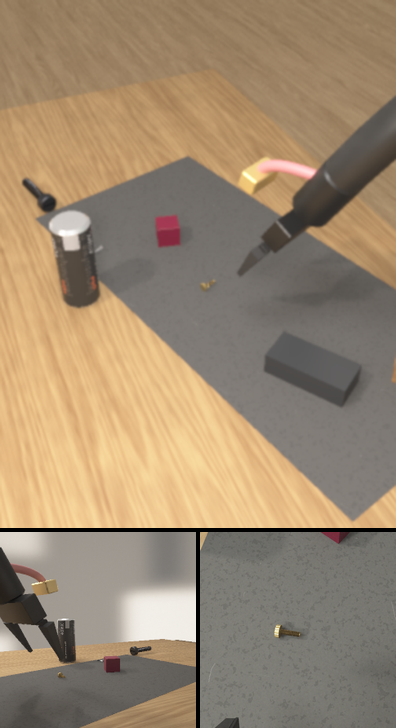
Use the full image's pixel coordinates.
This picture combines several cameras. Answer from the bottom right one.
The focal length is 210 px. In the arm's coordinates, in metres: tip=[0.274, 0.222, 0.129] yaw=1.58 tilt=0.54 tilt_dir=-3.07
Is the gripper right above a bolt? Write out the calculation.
Bolt: at (285, 632)
Spot straight below the gripper: (331, 712)
Error right in the image ≈ -0.040 m
Error up in the image ≈ 0.065 m
Image right, in the arm's axes = (cos(yaw), sin(yaw)) = (cos(1.58), sin(1.58)) = (-0.009, 1.000)
Image up, in the arm's axes = (-sin(yaw), cos(yaw)) = (-1.000, -0.009)
Move = error right × image right + error up × image up = -0.040 × (-0.009, 1.000) + 0.065 × (-1.000, -0.009) = (-0.065, -0.041) m
New position = tip + move = (0.274, 0.222) + (-0.065, -0.041) = (0.209, 0.181) m
Length of the move = √((-0.065)² + (-0.041)²) = 0.077 m
Lined up (within 0.02 m)? 0.077 ≥ 0.02, so no
